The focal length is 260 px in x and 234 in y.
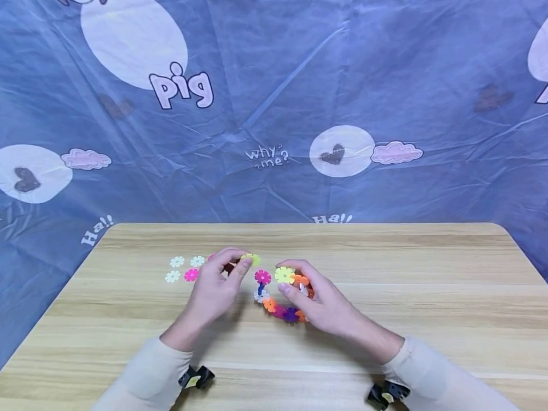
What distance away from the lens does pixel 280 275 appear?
0.407 meters

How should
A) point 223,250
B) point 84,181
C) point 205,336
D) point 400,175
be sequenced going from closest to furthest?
point 223,250 < point 205,336 < point 400,175 < point 84,181

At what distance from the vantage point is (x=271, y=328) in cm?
49.0

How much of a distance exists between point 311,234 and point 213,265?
0.313 meters

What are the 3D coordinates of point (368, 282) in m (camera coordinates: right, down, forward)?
(0.197, 0.179, 0.544)

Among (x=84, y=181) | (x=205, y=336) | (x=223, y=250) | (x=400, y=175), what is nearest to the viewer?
(x=223, y=250)

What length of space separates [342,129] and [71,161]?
540mm

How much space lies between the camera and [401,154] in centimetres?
50.9

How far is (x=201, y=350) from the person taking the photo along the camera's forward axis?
46.9 cm

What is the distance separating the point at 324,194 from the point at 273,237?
172 mm

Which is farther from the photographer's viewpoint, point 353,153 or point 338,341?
point 353,153

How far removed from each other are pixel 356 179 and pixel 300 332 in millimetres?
358

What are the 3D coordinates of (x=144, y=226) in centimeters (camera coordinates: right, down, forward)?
(-34.1, 6.2, 71.3)

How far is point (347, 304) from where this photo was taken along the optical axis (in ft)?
1.243

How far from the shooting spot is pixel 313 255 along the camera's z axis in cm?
60.8

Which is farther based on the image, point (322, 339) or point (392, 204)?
point (392, 204)

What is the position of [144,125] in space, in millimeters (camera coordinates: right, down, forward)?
(-234, -163, 492)

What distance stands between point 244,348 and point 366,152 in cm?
46.4

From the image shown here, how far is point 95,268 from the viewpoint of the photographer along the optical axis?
0.617 metres

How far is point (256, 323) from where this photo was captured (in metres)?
0.499

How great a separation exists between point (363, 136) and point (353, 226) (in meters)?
0.263

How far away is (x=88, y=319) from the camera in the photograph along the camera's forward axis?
520 millimetres

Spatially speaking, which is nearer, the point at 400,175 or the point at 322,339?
the point at 322,339
